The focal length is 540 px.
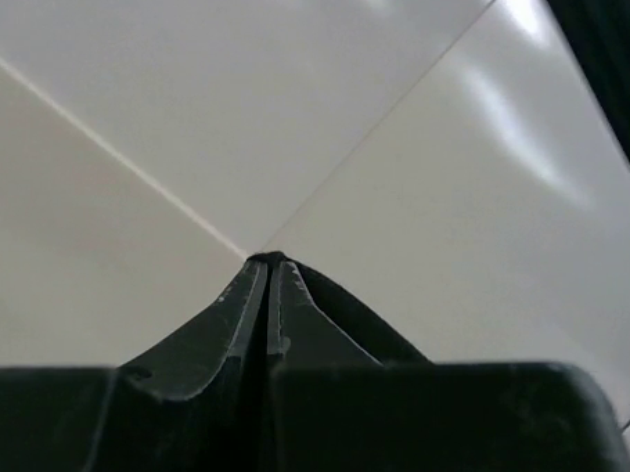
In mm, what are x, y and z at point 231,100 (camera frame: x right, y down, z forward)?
(-111, -181, 709)

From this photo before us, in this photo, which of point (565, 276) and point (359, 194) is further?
point (565, 276)

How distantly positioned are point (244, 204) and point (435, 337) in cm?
46.7

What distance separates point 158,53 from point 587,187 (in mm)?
801

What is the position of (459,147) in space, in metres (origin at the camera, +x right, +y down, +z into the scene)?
(0.231, -0.143, 0.878)

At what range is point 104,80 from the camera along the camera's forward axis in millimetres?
637

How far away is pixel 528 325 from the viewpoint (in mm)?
1091

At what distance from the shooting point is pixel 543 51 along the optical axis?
2.868 feet

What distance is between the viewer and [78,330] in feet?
2.449

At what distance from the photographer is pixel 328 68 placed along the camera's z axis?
0.745m

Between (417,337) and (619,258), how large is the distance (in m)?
0.466

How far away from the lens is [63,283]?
71.2 centimetres

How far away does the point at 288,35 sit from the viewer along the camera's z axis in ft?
2.313

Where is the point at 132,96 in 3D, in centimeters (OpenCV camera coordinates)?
(-22.9, -17.5, 65.6)

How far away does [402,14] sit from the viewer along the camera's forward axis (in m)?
0.757

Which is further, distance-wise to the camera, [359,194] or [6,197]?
[359,194]

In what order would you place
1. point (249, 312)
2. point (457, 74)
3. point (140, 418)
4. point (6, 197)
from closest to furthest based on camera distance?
point (140, 418), point (249, 312), point (6, 197), point (457, 74)

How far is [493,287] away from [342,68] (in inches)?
20.22

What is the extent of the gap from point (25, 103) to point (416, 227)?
60.5 centimetres

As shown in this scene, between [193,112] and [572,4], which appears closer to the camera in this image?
[193,112]

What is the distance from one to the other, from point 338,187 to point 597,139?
50.9cm

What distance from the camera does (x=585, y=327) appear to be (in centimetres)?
115.1

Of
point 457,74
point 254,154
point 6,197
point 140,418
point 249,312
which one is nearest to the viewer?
point 140,418
